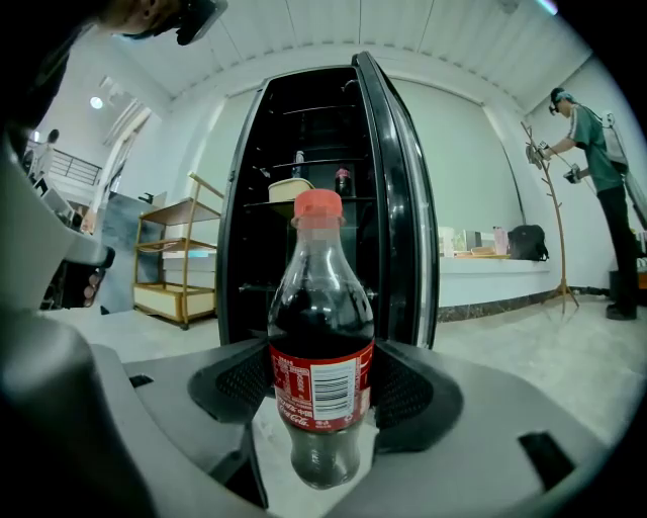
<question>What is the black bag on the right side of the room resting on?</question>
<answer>The black bag is resting on the white ledge by the wall.</answer>
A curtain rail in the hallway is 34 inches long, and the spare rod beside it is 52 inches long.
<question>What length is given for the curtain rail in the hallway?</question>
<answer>The curtain rail is given as 34 inches long.</answer>
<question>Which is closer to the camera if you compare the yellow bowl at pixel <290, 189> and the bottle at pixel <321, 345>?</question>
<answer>bottle</answer>
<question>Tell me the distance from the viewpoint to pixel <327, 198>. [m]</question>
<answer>0.073</answer>
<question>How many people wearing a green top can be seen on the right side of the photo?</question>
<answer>One person</answer>
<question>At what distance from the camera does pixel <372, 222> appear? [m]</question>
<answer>0.308</answer>
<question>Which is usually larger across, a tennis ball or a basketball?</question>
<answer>A basketball is larger across than a tennis ball.</answer>
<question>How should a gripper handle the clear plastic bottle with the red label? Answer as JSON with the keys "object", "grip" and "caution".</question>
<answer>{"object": "clear plastic bottle with red label", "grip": "hold it around the body with gentle, even pressure", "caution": "keep it upright and avoid squeezing or shaking it"}</answer>
